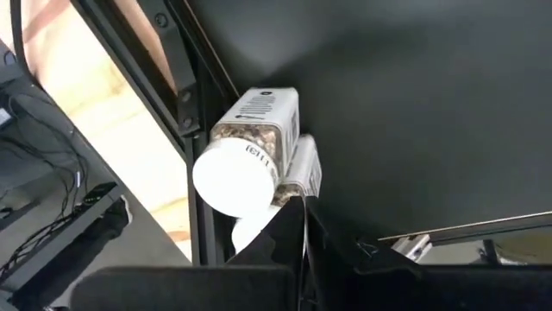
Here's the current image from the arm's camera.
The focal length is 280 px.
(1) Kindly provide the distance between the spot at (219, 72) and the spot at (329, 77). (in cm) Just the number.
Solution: 8.8
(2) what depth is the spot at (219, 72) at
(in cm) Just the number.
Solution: 22.5
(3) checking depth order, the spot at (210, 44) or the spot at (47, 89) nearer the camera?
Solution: spot at (210, 44)
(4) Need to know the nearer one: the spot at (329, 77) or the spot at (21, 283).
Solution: spot at (329, 77)
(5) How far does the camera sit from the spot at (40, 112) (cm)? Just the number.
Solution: 102.9
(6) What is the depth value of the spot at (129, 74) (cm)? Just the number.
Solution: 22.9
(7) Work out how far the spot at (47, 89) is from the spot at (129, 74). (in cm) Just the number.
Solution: 12.2
